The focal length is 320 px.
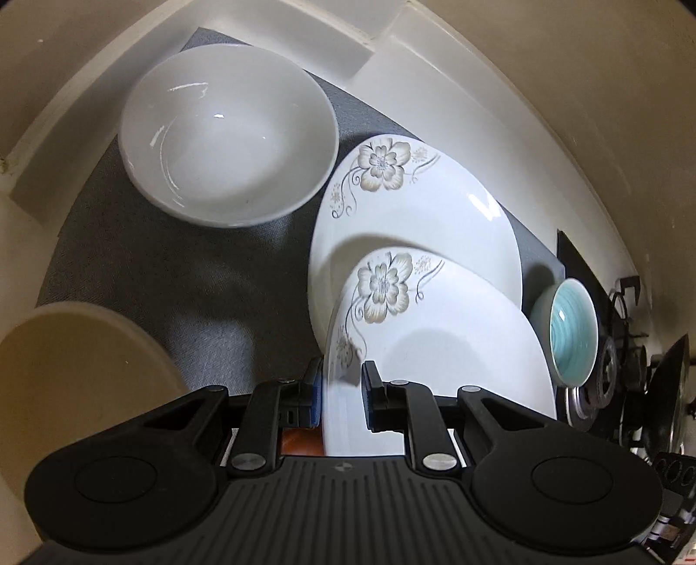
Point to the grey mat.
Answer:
[173,270]

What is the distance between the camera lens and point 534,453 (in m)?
0.056

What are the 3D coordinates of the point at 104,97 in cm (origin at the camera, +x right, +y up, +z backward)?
(-14.4, 11.7, -13.0)

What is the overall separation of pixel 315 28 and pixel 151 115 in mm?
151

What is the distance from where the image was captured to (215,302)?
174 millimetres

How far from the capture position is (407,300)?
18.0 centimetres

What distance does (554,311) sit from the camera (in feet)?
1.053

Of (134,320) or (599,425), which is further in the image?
(599,425)

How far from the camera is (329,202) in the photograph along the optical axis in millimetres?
183

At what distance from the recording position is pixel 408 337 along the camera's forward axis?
18.2cm

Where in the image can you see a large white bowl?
(226, 134)

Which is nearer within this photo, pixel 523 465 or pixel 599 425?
pixel 523 465

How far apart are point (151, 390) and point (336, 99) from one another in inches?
9.19

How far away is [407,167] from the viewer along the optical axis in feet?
0.738

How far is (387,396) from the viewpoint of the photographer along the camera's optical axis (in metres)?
0.103

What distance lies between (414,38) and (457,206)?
22.0 centimetres

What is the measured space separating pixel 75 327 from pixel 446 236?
0.253 meters

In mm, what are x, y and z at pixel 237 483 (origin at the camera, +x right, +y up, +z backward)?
(-21, -38, -54)

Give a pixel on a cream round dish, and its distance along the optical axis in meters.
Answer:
(73, 383), 0.109 meters

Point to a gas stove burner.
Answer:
[609,370]

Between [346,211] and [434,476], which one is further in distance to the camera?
[346,211]
